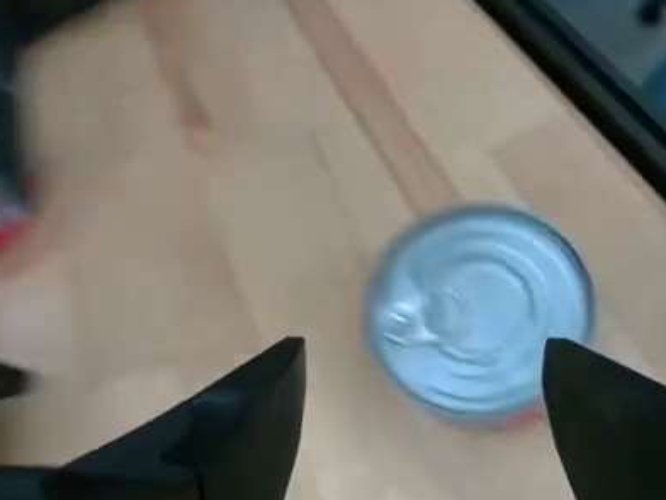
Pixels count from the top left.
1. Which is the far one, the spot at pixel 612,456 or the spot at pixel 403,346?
The spot at pixel 403,346, I'd say.
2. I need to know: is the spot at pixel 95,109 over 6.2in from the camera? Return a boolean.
True
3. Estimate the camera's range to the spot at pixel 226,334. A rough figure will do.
11in.
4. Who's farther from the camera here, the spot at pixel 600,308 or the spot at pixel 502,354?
The spot at pixel 600,308 is the farther one.
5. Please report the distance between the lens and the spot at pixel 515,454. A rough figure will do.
Maybe 8in.
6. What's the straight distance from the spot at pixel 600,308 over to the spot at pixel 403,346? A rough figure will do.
roughly 3in
